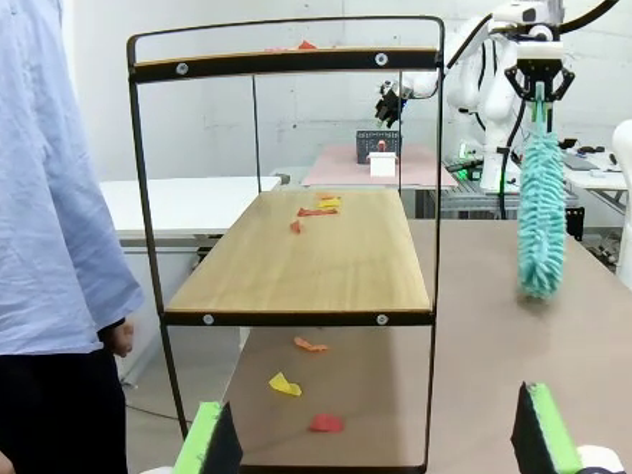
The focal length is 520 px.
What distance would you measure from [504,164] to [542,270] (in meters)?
1.371

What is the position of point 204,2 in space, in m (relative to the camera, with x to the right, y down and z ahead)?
(-0.793, -1.657, 3.370)

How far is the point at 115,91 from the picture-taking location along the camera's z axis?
207.5 cm

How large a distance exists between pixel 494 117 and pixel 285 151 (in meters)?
1.942

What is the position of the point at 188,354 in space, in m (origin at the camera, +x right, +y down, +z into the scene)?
(-0.611, 0.557, 2.400)

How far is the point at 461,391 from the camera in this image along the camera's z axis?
530mm

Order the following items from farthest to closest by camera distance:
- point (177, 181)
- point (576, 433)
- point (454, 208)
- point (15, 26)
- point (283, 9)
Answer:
point (283, 9) → point (454, 208) → point (177, 181) → point (15, 26) → point (576, 433)

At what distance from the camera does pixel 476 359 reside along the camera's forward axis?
59.3 centimetres

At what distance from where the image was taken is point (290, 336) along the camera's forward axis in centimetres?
66.5

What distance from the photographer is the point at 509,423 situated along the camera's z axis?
47.2 cm

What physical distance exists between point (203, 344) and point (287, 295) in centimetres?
222.0

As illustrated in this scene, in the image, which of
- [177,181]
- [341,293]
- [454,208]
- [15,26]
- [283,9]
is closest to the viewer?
[341,293]

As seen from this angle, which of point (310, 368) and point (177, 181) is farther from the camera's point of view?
point (177, 181)

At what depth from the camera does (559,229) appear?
2.357ft

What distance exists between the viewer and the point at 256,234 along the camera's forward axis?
1.796 ft

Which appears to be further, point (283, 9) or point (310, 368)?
point (283, 9)

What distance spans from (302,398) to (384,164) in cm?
162.5

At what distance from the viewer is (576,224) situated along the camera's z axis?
6.518 feet

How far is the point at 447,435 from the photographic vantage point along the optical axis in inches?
18.20

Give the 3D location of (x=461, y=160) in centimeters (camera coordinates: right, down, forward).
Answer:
(74.2, -39.5, 256.8)

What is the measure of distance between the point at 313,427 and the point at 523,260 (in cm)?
41.7

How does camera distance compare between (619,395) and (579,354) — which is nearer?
(619,395)

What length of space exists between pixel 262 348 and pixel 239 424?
151mm
